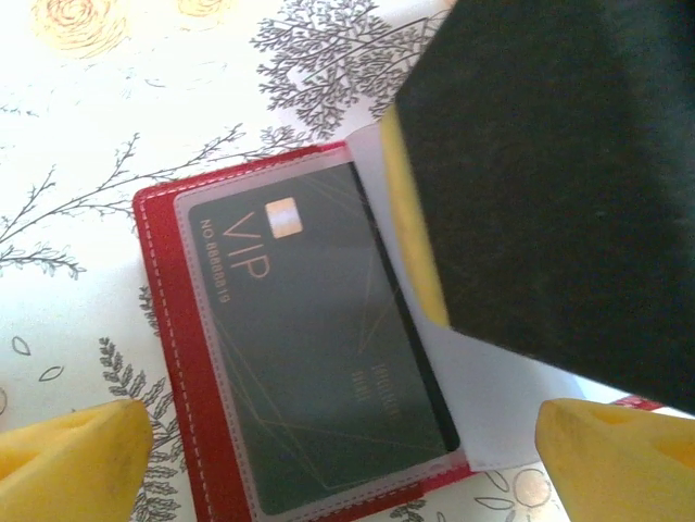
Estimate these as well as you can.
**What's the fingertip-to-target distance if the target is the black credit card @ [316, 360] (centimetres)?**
2.5 centimetres

